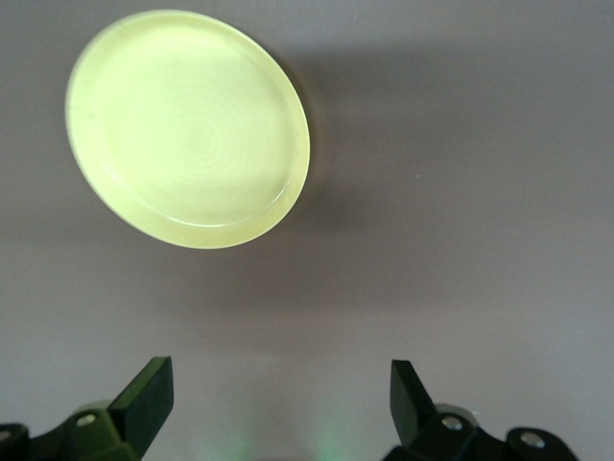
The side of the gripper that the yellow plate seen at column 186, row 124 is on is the left.
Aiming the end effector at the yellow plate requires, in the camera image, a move up.
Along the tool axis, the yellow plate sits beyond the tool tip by 15.1 cm.
